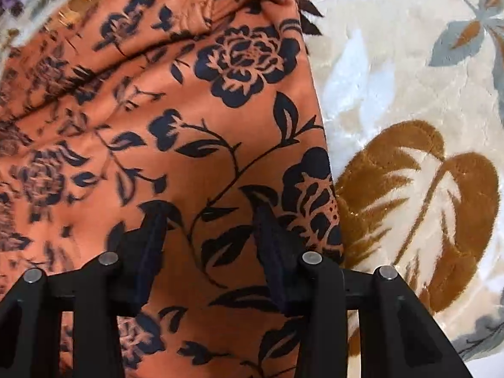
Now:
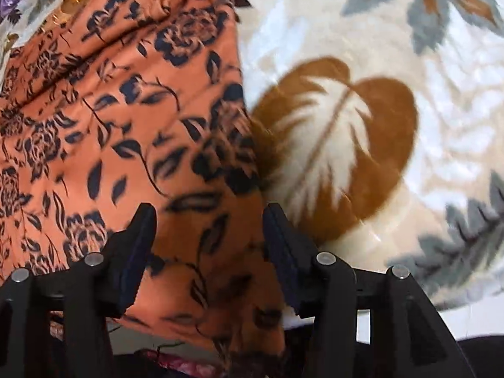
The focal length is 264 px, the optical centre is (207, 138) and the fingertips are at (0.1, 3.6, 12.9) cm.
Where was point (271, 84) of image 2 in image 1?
[359, 151]
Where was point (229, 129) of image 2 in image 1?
[314, 215]
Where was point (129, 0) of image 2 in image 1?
[157, 4]
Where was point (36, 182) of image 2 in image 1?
[36, 224]
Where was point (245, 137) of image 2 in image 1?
[334, 226]
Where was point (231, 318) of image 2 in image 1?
out of view
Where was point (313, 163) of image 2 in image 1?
[402, 255]
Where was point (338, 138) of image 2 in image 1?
[429, 226]
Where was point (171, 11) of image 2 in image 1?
[213, 25]
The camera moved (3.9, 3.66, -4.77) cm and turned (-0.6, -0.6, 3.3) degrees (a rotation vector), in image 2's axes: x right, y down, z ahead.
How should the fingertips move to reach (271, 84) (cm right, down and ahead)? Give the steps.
Same point in image 1: (359, 151)
Lens distortion: too large to triangulate
Depth by eye ≈ 17.0 cm
Right of the camera ≈ 4.3 cm
Down from the camera ≈ -3.6 cm
From the fingertips = (right, down, depth) - fingertips = (4.3, -3.6, 17.0) - (0.1, 3.6, 12.9) = (4.2, -7.2, 4.1) cm
Would the fingertips close on that exact spot? no
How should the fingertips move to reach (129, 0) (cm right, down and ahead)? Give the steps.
Same point in image 1: (157, 4)
Lens distortion: too large to triangulate
Depth by eye ≈ 26.0 cm
Right of the camera ≈ -8.8 cm
Down from the camera ≈ -15.6 cm
From the fingertips = (right, down, depth) - fingertips = (-8.8, -15.6, 26.0) - (0.1, 3.6, 12.9) = (-8.9, -19.2, 13.1) cm
Would the fingertips close on that exact spot? no
